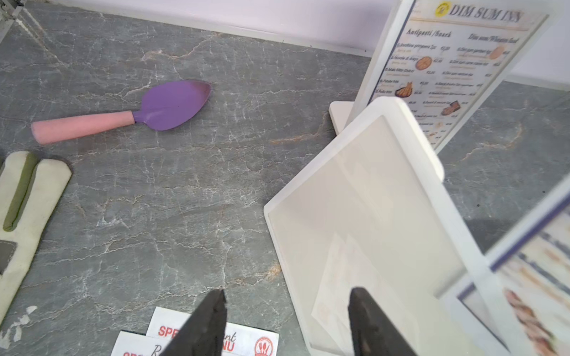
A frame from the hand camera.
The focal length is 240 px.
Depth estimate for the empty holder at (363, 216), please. 18 centimetres
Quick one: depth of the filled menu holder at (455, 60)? 25 centimetres
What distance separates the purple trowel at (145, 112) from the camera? 34 centimetres
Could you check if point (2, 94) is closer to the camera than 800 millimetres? Yep
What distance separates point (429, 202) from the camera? 14 centimetres
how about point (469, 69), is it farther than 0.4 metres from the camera Nope
